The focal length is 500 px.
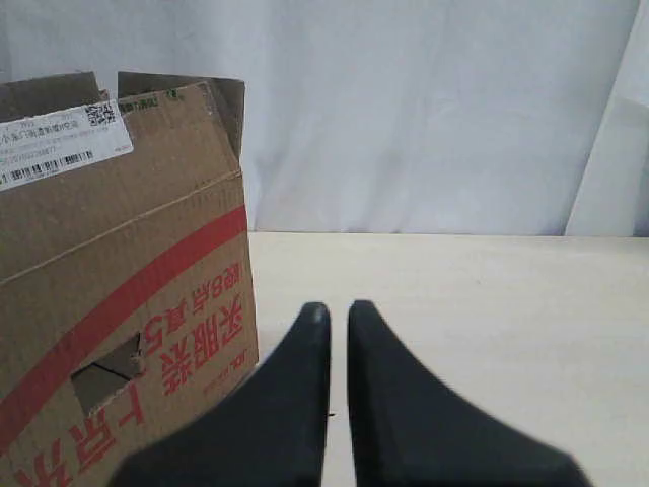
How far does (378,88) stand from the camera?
0.610 m

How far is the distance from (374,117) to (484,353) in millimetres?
310

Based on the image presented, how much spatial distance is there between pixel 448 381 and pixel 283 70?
391mm

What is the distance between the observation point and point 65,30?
57.4cm

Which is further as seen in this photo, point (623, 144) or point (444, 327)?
point (623, 144)

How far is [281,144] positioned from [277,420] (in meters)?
0.592

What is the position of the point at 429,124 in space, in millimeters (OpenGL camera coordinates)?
(134, 125, -633)

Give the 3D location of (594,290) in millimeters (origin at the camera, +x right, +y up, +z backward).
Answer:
(318, -79, -590)

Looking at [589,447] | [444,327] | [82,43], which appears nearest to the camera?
[589,447]

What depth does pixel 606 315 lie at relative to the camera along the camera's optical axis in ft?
1.786

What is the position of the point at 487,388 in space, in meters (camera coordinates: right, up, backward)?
(0.142, -0.143, -0.435)

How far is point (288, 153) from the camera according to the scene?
2.127ft

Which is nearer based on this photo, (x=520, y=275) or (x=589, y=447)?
(x=589, y=447)

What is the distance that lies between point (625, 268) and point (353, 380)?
0.662 metres

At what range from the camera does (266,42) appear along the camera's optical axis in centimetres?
58.3

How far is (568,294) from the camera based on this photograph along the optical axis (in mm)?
581

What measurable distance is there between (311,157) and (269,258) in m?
0.142

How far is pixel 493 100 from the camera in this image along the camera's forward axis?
621 mm

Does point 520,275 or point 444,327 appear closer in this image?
point 444,327

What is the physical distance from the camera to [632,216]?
703 millimetres

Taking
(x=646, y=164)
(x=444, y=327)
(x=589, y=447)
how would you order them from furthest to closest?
(x=646, y=164) → (x=444, y=327) → (x=589, y=447)

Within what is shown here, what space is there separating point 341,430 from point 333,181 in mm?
355

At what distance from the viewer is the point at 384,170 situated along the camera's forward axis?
66.2 cm
